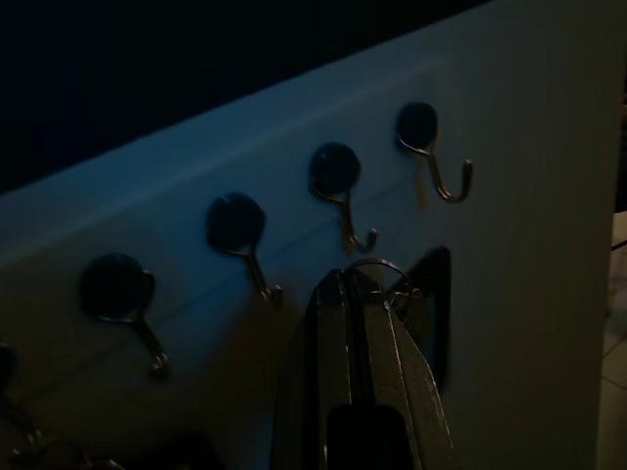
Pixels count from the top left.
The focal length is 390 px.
Q: How far back from the lens is point 398,49? Answer in inches.
A: Approx. 5.8 inches.
Q: Say how far point 330,197 is from point 408,297. Answer in inches.
A: Approx. 2.0 inches.
Q: distance from point 207,252 to point 398,49? Answer in inches.
A: Approx. 4.1 inches.
Q: Let me know the depth of point 207,252. Answer in inches.
A: Approx. 4.7 inches.
Q: Point 330,197 or point 170,120: which one is nearer the camera?
A: Point 170,120.
Q: Need the camera-distance difference: point 408,297 minus point 257,237. Answer in inches.
A: Approx. 1.2 inches.
